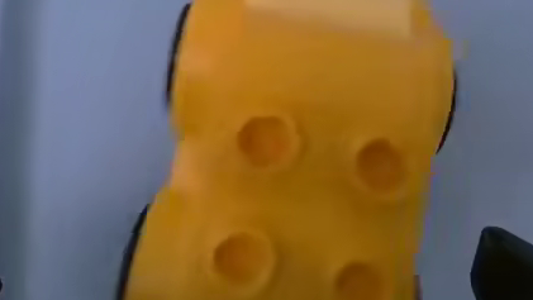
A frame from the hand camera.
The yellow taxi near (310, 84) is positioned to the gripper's right.
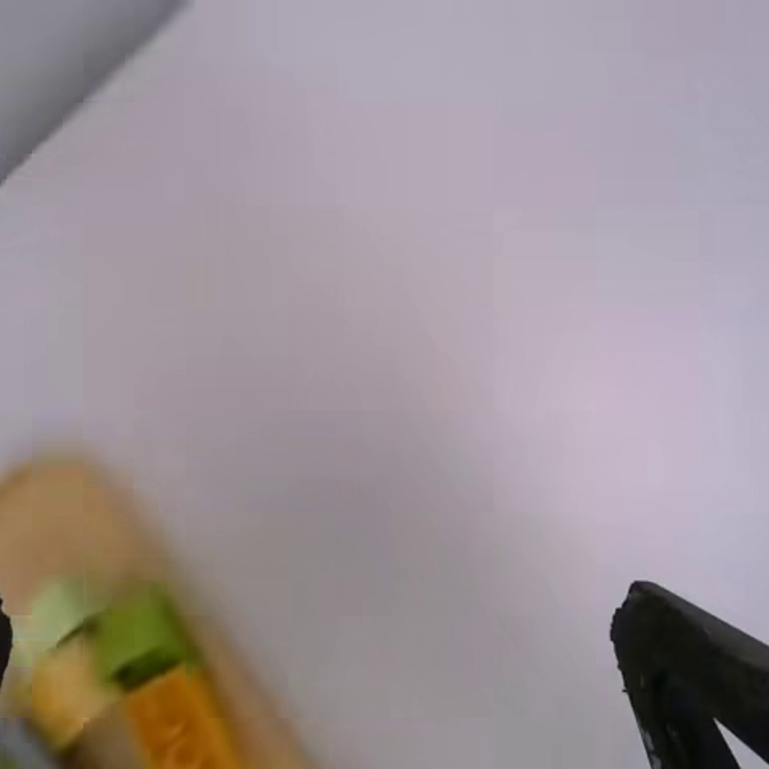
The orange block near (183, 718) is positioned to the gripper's left.
